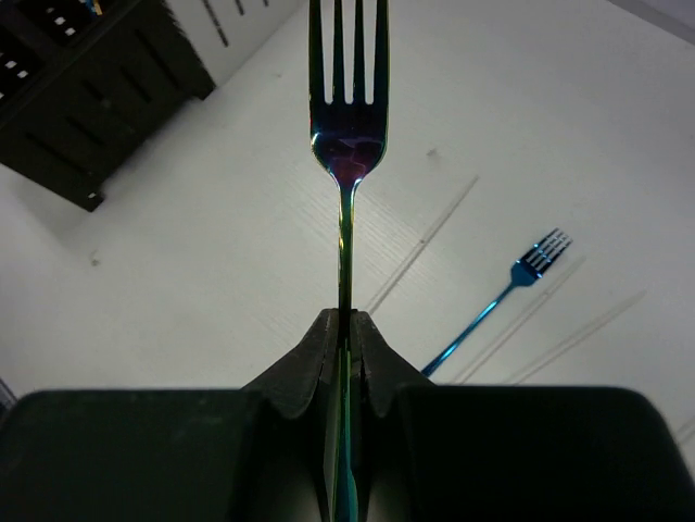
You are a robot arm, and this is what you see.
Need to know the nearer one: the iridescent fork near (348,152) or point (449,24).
The iridescent fork near (348,152)
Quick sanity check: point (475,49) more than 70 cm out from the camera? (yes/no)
No
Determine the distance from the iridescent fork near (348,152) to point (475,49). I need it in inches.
15.5 in
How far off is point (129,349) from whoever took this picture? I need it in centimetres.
40.0 cm
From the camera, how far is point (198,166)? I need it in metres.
0.444 m
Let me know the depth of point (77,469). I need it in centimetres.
3.0 cm
